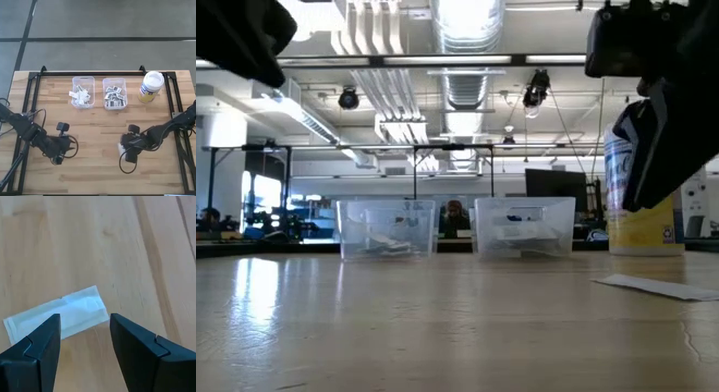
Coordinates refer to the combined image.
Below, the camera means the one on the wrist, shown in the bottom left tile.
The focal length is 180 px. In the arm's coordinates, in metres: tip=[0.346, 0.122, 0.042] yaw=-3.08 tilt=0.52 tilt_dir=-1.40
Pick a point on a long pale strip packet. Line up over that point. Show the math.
Long pale strip packet: at (76, 310)
Spot straight below the gripper: (88, 322)
Gap right in the picture ≈ -0.010 m
Gap up in the picture ≈ 0.011 m
Picture right, in the arm's axes = (cos(yaw), sin(yaw)) = (cos(-3.08), sin(-3.08)) = (-0.998, -0.062)
Picture up, in the arm's axes = (-sin(yaw), cos(yaw)) = (0.062, -0.998)
Move = gap right · picture right + gap up · picture up = -0.010 · (-0.998, -0.062) + 0.011 · (0.062, -0.998) = (0.011, -0.010) m
Target = tip + move = (0.346, 0.122) + (0.011, -0.010) = (0.357, 0.112) m
Distance to move = √(0.011² + (-0.010)²) = 0.015 m
Lined up to begin with (within 0.02 m)? 0.015 < 0.02, so yes
